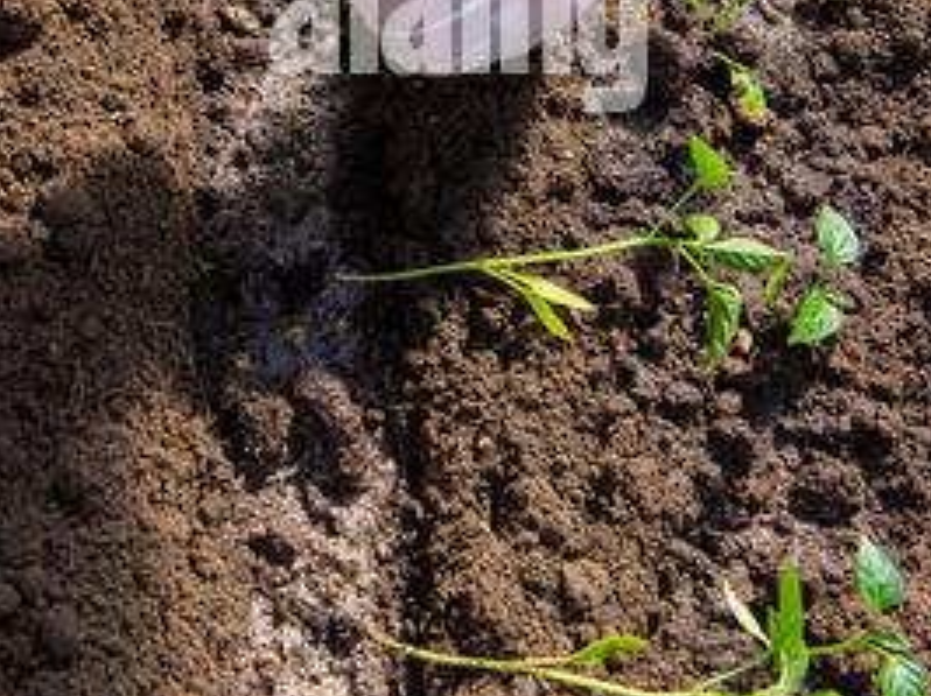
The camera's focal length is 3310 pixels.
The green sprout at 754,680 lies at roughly 41.7 in from the camera.
